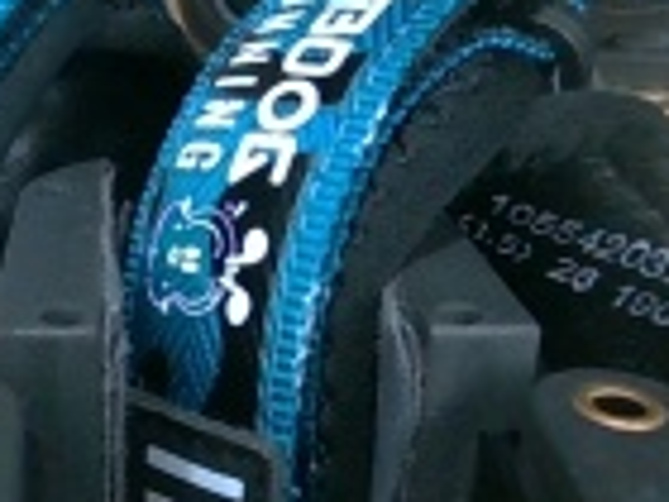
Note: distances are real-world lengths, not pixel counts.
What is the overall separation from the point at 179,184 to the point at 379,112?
1.8 centimetres

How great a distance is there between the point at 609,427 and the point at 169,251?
37 mm

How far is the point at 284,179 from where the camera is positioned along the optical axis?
87 millimetres

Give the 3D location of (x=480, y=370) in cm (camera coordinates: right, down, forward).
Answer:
(1.1, 1.0, 8.6)

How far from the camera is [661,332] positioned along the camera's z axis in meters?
0.109

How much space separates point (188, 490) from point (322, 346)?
0.68 inches

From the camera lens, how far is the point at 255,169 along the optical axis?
0.088m

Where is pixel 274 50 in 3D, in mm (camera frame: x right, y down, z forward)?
(-6, -18, 94)

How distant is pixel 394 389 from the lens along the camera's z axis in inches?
3.48

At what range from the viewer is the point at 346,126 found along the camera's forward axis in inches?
3.43

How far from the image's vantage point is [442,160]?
0.098 meters

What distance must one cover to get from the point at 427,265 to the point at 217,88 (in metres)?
0.024

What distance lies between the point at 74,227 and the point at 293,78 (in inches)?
0.98

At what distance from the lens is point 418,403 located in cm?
8.6

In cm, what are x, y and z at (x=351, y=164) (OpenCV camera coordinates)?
(0.1, -0.7, 8.6)

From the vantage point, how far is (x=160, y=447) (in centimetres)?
8.8

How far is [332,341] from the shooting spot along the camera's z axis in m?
0.088
